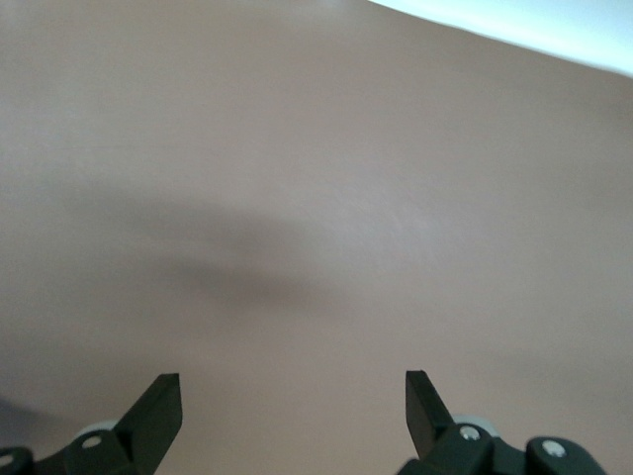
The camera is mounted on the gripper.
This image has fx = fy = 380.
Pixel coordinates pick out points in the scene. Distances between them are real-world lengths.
A straight line from pixel (513, 59) to pixel (73, 214) would be 54.7 cm long.
A straight line from pixel (204, 255) to pixel (510, 236) would be 36.8 cm long.
A straight line from pixel (58, 142) to pixel (264, 142) would be 23.9 cm long.
The depth at pixel (510, 236) is 45.9 cm.
The picture puts pixel (513, 59) at a depth of 44.4 cm.
Along the camera's viewing axis, pixel (362, 167) is 45.0 cm out.
The distance between the lens and pixel (58, 142) is 44.0 cm.
The picture puts pixel (264, 142) at a depth of 44.6 cm.
